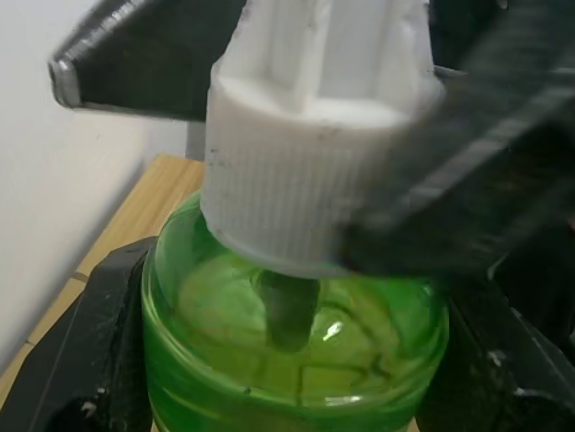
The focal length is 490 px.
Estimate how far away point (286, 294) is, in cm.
6.0
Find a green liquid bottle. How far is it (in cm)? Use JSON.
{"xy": [265, 380], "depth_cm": 5.9}
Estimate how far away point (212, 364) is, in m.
0.061
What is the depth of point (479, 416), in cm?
6.1
